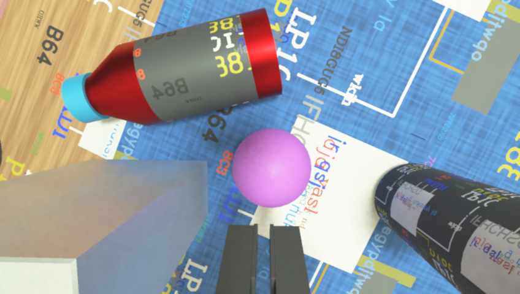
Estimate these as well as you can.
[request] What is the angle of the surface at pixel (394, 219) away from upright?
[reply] 0 deg
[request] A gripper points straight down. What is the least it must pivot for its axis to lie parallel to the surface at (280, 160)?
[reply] 67 deg
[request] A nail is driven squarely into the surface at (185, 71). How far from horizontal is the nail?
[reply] 82 deg
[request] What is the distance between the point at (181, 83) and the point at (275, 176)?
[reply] 7.2 centimetres
